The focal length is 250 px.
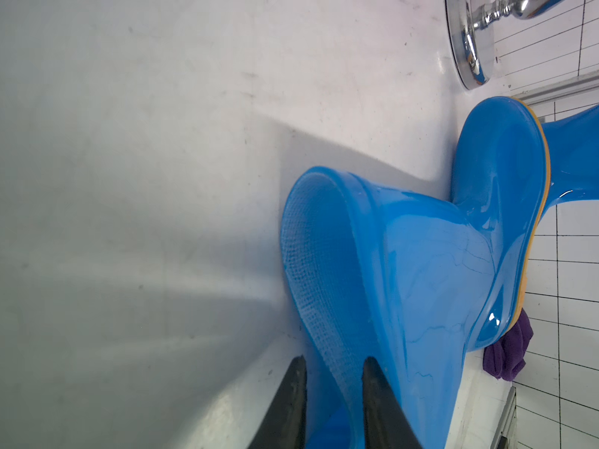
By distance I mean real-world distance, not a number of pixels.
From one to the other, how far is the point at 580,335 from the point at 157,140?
85.7cm

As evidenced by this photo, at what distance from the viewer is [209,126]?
0.09 m

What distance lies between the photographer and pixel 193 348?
88 mm

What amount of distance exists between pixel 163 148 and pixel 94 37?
28 mm

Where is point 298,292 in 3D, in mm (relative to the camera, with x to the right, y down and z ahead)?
(1, 27, 109)

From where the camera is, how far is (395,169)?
7.19 inches

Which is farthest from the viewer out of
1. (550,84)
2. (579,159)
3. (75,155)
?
(550,84)

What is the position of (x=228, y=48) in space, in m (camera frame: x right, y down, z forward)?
(-0.025, -0.060, 0.095)

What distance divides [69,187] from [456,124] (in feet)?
1.14

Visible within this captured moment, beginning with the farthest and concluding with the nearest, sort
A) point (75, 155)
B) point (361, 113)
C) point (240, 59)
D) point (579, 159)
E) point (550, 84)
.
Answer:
point (550, 84) → point (579, 159) → point (361, 113) → point (240, 59) → point (75, 155)

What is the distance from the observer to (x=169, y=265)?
82mm

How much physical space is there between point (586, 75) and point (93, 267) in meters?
0.90

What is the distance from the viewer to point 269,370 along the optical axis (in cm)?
10.8

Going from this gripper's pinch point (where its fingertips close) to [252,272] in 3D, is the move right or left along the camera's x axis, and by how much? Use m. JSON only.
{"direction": "left", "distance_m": 0.028}

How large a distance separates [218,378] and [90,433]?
34mm

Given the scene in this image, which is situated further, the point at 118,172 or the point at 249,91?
the point at 249,91

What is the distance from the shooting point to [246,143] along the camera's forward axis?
9.9 centimetres

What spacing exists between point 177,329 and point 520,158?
0.29m

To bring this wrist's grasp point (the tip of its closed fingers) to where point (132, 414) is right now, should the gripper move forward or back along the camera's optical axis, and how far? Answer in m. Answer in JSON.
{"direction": "back", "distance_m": 0.018}

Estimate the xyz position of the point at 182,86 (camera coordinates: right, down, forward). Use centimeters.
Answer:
(-3.7, -4.1, 8.5)

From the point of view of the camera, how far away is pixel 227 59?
0.10 meters

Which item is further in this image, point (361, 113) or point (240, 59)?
point (361, 113)

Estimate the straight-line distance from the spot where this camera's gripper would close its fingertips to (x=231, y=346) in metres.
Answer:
0.04

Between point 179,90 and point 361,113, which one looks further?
point 361,113

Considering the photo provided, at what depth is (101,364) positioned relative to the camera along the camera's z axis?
2.84 inches

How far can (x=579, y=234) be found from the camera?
0.53 metres

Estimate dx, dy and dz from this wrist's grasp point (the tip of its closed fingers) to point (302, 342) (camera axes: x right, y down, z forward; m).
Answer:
(-0.008, 0.002, 0.026)
